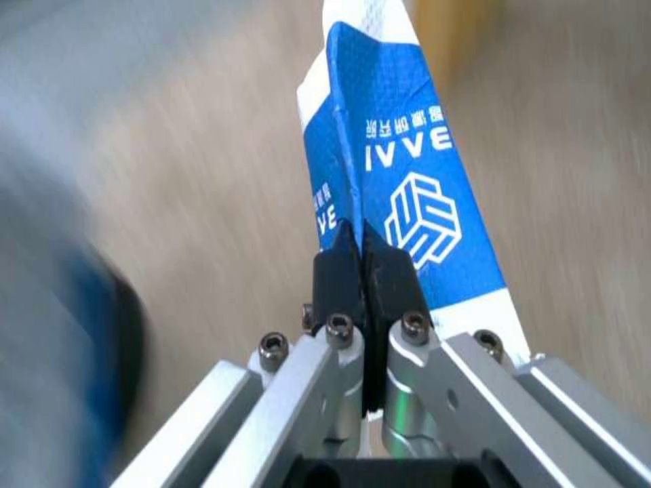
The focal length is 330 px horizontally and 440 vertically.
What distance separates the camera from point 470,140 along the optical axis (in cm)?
54.1

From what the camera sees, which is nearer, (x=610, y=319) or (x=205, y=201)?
(x=610, y=319)

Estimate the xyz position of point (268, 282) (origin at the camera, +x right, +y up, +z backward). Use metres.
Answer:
(-0.076, -0.041, -0.458)

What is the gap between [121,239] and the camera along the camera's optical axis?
54.0cm

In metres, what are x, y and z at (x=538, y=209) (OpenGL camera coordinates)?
(0.299, 0.036, -0.454)

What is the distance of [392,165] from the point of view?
15.8cm

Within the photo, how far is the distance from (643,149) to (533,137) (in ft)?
0.476

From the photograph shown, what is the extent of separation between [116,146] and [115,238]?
0.674 ft

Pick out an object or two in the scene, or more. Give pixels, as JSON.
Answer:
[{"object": "crushed blue-white cup", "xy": [399, 197]}]

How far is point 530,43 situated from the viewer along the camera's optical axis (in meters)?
0.660

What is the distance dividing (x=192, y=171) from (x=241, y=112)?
0.477ft

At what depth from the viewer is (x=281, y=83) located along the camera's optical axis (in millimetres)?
709

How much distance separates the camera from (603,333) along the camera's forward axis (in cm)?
36.0

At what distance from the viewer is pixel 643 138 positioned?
492mm

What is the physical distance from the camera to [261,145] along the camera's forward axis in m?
0.613

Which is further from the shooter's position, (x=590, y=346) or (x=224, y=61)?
(x=224, y=61)

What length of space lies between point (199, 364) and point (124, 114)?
536 millimetres

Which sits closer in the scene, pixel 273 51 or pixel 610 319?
pixel 610 319
